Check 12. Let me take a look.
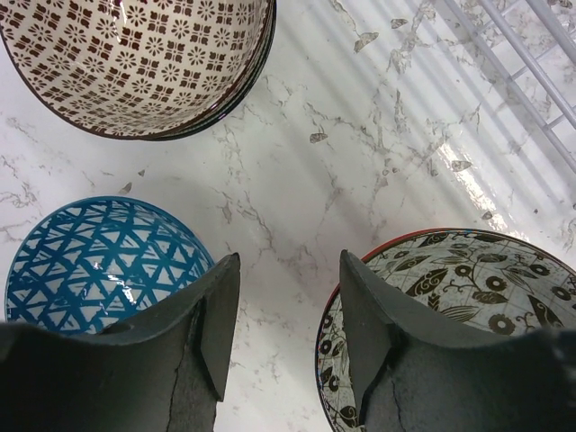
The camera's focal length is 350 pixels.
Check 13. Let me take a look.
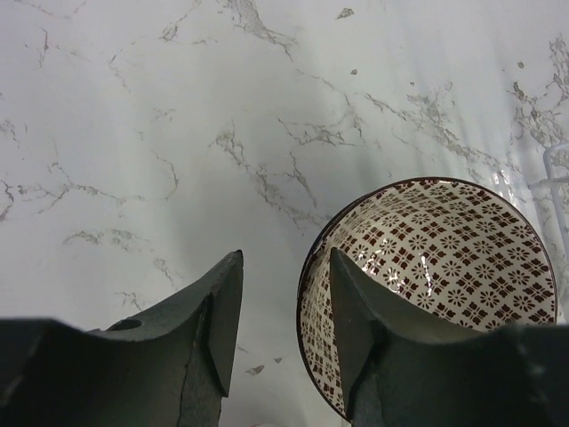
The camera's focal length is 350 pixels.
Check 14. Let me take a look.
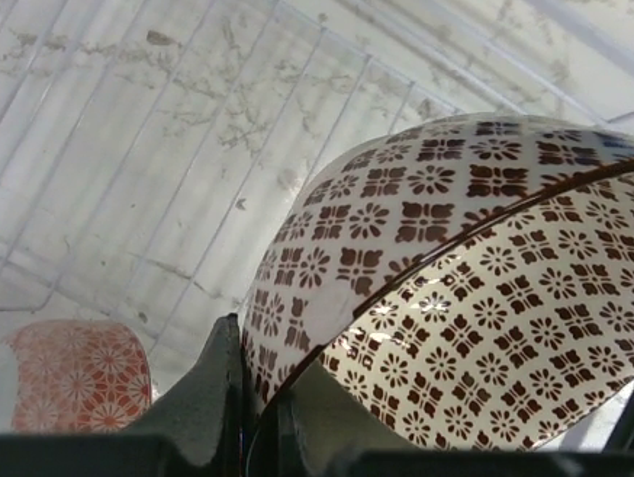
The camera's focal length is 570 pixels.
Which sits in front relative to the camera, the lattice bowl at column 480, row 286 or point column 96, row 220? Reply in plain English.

Pretty sure it's the lattice bowl at column 480, row 286.

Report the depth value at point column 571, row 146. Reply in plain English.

It's roughly 9.7cm from the lens.

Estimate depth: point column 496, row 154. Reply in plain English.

9.7cm.

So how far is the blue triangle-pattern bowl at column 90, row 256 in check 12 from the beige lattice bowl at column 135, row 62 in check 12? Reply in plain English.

Close to 11.4cm.

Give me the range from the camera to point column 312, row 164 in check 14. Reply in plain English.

Around 33.7cm.

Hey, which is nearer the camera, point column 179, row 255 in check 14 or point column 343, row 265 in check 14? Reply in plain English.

It looks like point column 343, row 265 in check 14 is nearer.

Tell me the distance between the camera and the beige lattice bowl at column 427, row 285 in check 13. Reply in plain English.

I'd say 19.9cm.

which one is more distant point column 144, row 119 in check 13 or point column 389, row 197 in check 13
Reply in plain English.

That's point column 144, row 119 in check 13.

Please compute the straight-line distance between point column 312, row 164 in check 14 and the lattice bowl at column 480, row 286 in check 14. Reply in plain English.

About 18.1cm apart.

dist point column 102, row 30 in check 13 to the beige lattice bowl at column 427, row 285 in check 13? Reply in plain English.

Just about 24.3cm.

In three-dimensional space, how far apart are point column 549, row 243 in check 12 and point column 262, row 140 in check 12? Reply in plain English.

Approximately 18.0cm.

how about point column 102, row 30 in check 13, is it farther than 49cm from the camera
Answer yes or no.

No.

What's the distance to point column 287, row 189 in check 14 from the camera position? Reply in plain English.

I'd say 33.4cm.

